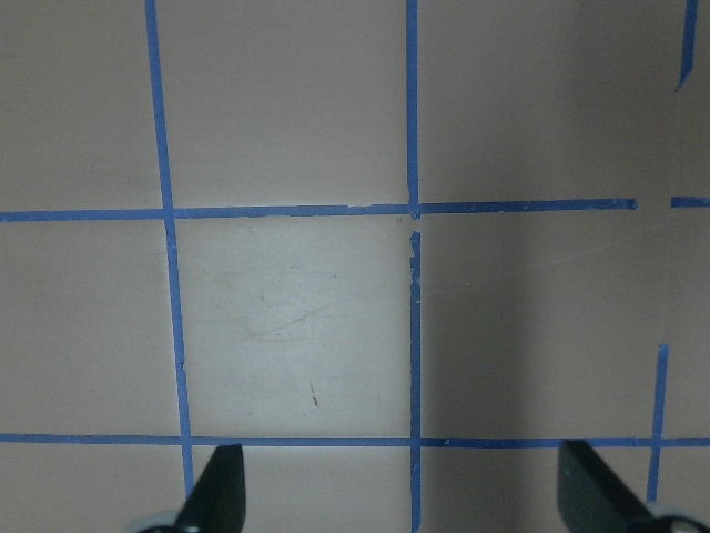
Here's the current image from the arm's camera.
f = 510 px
point x=279, y=414 depth from viewpoint (inches):
21.0
measured distance point x=279, y=414 to point x=567, y=60 (inches):
17.2
point x=227, y=201 depth from viewpoint (inches):
19.6
point x=38, y=118 depth estimate (inches):
19.5
